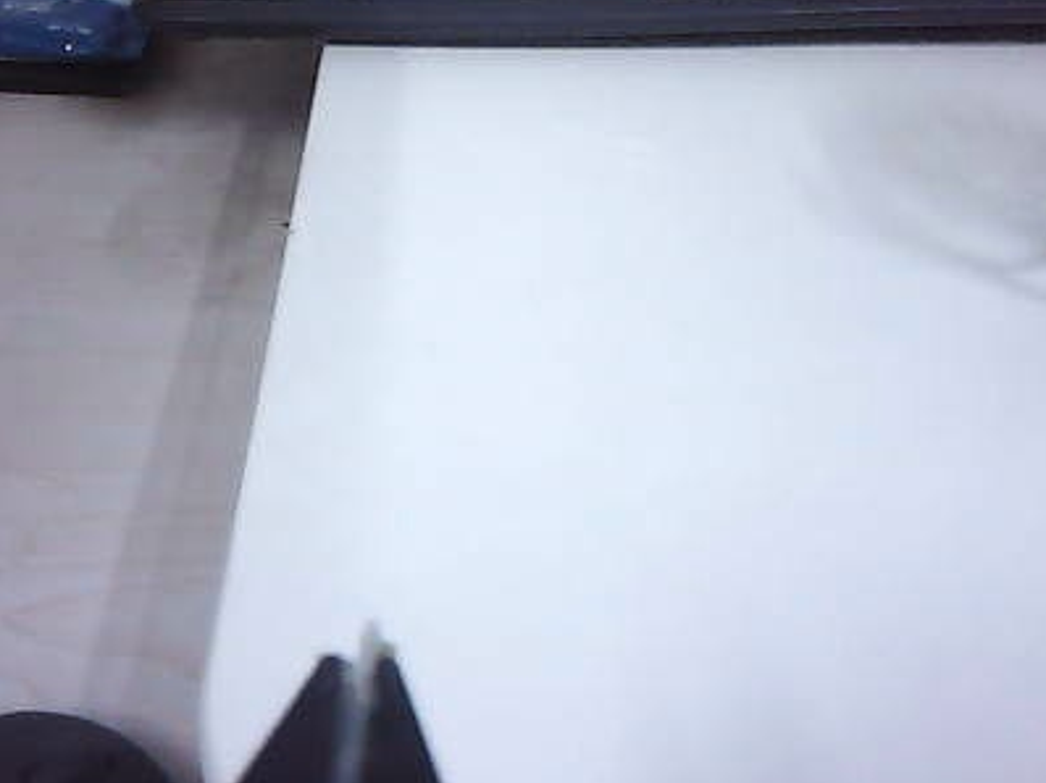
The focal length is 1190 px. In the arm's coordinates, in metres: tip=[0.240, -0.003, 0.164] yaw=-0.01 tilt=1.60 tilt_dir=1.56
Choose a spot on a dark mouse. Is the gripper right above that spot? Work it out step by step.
Dark mouse: pixel (14, 781)
Where the gripper would land: below the image
Offset right in the image ≈ -0.072 m
Offset up in the image ≈ 0.080 m
Image right, in the arm's axes = (cos(yaw), sin(yaw)) = (cos(-0.01), sin(-0.01)) = (1.000, -0.010)
Image up, in the arm's axes = (-sin(yaw), cos(yaw)) = (0.010, 1.000)
Move = offset right × image right + offset up × image up = -0.072 × (1.000, -0.010) + 0.080 × (0.010, 1.000) = (-0.071, 0.081) m
Goal = tip + move = (0.240, -0.003) + (-0.071, 0.081) = (0.169, 0.078) m
Length of the move = √((-0.071)² + 0.081²) = 0.108 m
Lined up (within 0.02 m)? 0.108 ≥ 0.02, so no
